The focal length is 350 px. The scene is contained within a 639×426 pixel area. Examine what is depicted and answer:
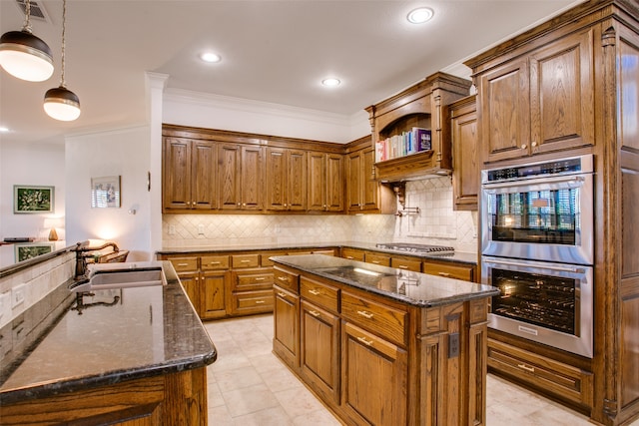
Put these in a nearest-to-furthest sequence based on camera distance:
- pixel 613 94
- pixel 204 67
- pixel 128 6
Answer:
pixel 613 94
pixel 128 6
pixel 204 67

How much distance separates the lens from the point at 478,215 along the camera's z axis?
9.59 feet

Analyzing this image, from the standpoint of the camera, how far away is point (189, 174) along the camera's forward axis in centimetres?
438

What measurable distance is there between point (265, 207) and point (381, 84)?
2.24 m

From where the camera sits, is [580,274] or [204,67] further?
[204,67]

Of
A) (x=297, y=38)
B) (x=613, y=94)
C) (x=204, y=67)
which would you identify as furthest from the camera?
(x=204, y=67)

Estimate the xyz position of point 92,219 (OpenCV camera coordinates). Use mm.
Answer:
(-4386, 135, 6703)

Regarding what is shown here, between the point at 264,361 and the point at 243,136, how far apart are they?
293 centimetres

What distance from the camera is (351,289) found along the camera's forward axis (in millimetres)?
2016

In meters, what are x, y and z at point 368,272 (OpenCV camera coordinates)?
(0.33, 0.39, 2.29)

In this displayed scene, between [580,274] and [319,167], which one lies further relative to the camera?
[319,167]

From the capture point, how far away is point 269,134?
5.15m

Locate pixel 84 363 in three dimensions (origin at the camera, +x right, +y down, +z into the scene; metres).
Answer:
(-0.61, 0.39, 0.90)

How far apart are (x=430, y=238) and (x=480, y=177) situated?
5.09 ft

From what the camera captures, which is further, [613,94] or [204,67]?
[204,67]

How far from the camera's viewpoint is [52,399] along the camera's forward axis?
0.82m

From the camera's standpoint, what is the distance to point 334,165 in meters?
5.38

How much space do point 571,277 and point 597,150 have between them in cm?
83

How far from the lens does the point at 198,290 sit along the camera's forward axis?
13.6ft

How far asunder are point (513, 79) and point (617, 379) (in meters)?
2.14

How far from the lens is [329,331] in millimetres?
2232

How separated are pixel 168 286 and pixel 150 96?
3.17 meters

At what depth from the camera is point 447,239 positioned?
13.4ft
